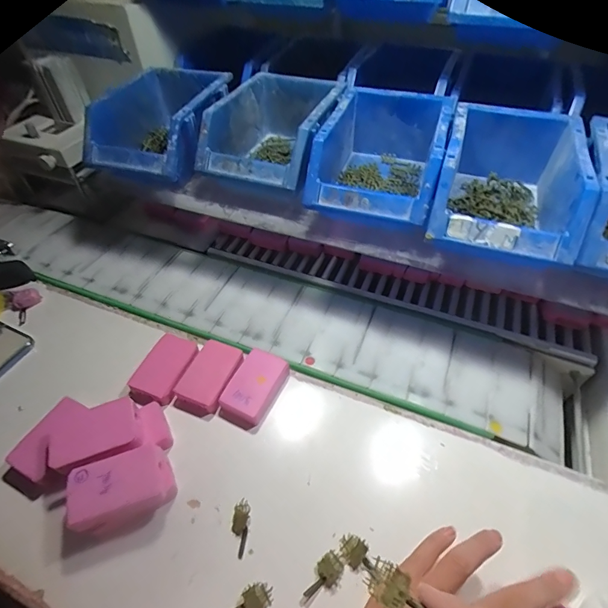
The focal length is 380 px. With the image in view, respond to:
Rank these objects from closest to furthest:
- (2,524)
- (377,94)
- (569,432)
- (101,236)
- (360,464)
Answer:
(2,524) < (569,432) < (377,94) < (101,236) < (360,464)

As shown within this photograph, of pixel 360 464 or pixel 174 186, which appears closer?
pixel 174 186

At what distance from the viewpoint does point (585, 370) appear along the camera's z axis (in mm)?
421

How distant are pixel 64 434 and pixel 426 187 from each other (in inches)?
15.68

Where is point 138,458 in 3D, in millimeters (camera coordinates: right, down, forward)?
(-140, 130, 321)

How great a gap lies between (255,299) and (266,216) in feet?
0.353

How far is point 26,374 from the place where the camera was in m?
0.434

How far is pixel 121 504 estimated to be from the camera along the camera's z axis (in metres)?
0.299

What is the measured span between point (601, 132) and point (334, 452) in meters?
0.651

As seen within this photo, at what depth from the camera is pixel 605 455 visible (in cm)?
35.9

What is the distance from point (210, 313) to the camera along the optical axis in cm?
46.2

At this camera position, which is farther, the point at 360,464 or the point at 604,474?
the point at 360,464

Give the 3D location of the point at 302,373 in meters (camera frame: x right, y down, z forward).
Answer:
(-0.002, 0.076, 0.415)

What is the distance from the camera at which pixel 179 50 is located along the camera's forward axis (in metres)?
0.531

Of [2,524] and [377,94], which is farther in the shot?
[377,94]

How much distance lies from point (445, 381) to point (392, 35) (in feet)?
1.565

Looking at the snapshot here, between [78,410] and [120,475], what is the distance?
0.087 metres

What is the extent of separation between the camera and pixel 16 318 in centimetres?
48.5

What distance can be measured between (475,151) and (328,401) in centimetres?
51.5

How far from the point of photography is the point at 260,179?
39.7 cm

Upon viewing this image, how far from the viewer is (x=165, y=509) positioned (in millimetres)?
331

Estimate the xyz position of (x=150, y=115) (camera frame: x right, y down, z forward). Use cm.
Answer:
(-21.2, -26.1, 52.7)

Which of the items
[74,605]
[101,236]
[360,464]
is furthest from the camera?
[360,464]
